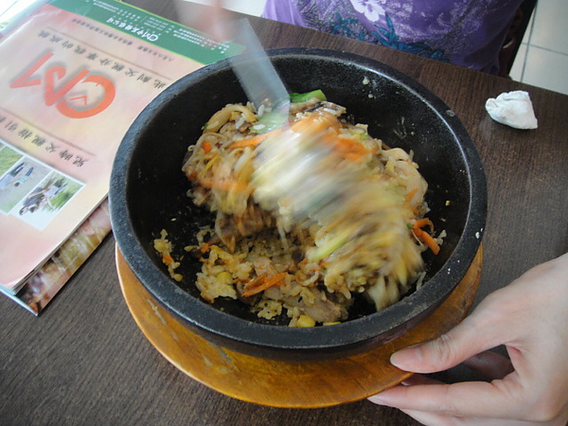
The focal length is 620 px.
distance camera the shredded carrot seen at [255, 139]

The z-distance from the camera to the shredded carrot seen at [255, 139] is 334mm.

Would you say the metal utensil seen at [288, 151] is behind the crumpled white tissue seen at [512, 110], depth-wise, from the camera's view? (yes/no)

No

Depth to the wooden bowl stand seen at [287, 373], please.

Seen from the camera, the wooden bowl stand seen at [287, 373] lies at a depth of 290mm.

